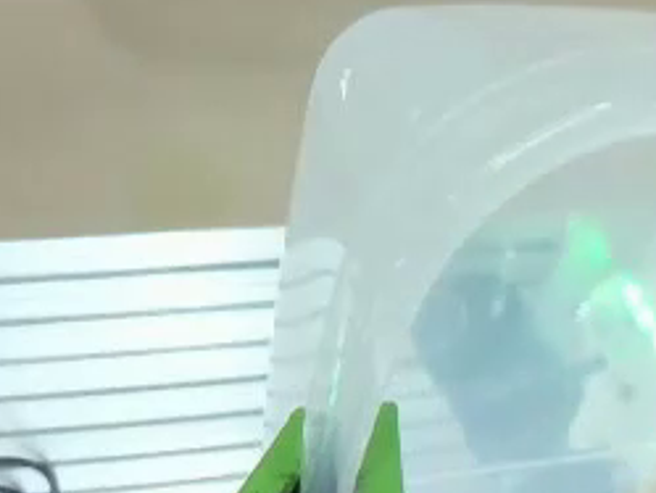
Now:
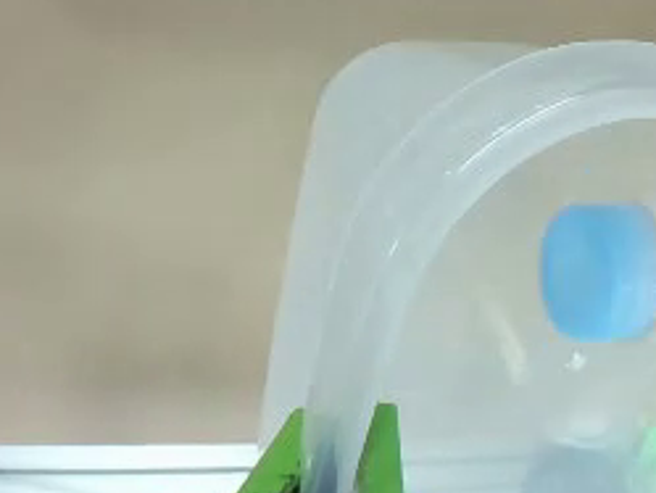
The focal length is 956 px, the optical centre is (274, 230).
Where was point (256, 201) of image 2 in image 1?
out of view
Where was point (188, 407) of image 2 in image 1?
out of view
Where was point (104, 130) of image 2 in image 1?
out of view
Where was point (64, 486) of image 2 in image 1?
out of view
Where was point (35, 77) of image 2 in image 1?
out of view
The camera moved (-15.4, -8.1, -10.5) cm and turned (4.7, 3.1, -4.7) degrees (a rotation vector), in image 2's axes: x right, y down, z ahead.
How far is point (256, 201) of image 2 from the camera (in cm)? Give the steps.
Match in image 1: out of view, so can't triangulate
Depth ≈ 39.3 cm
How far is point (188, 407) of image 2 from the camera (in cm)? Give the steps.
Match in image 1: out of view, so can't triangulate
Depth ≈ 43.4 cm
